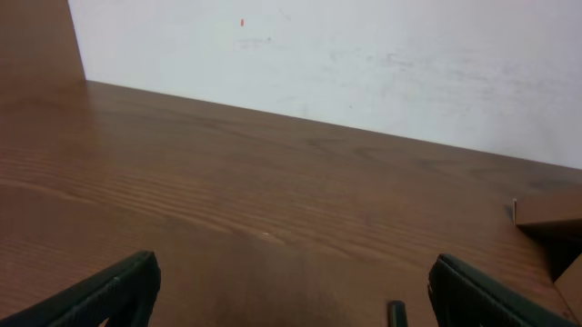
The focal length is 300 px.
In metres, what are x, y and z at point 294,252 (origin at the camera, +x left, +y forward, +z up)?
(-0.001, 0.322, -0.096)

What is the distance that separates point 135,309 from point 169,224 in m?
0.270

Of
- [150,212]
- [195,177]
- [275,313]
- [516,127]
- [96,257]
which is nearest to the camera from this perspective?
[275,313]

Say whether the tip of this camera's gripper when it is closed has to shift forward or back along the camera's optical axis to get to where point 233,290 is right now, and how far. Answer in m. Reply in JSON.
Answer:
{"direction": "forward", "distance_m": 0.178}

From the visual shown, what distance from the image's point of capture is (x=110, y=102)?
605mm

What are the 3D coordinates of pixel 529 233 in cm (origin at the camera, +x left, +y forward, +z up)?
(-32.2, 39.7, -9.5)

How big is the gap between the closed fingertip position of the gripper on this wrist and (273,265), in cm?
22.0

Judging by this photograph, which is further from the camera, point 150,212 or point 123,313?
point 150,212

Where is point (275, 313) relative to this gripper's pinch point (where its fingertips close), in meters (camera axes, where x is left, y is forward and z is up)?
(0.014, 0.163, -0.098)

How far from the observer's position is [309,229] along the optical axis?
1.165 feet

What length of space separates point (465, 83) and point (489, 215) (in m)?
0.265

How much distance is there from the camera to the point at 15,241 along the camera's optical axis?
290 mm

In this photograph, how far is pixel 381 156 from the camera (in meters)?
0.538

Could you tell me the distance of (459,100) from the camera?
56.9cm

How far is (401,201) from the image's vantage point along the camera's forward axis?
426 mm

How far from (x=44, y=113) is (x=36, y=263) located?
0.380 m

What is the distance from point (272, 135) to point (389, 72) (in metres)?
0.257

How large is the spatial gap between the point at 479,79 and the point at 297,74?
34.3 centimetres

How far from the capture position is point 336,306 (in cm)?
27.2

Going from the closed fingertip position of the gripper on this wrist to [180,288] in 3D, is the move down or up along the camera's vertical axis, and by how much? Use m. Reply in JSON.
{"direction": "down", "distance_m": 0.080}

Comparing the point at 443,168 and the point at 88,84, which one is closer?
the point at 443,168

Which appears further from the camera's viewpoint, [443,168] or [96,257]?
[443,168]

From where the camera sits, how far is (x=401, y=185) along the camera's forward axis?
1.516 feet

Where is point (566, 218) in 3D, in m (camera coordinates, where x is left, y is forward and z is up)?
(-0.319, 0.341, -0.064)

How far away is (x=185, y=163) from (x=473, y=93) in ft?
1.752

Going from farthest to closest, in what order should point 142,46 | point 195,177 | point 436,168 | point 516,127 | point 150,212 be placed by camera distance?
point 142,46, point 516,127, point 436,168, point 195,177, point 150,212

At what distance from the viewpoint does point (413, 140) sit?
2.018ft
